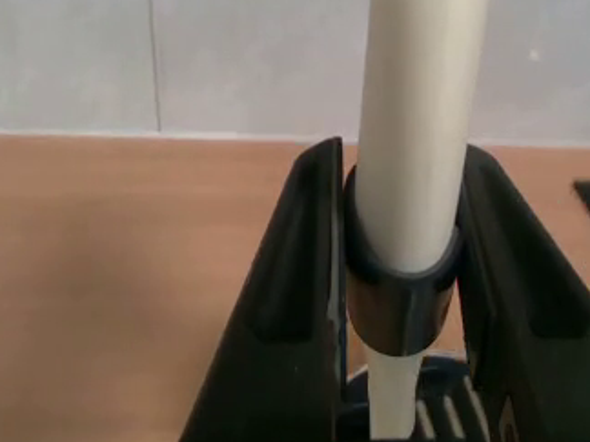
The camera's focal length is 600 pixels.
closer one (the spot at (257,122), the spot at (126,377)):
spot at (126,377)
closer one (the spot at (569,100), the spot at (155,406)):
spot at (155,406)
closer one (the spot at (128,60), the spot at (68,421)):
spot at (68,421)
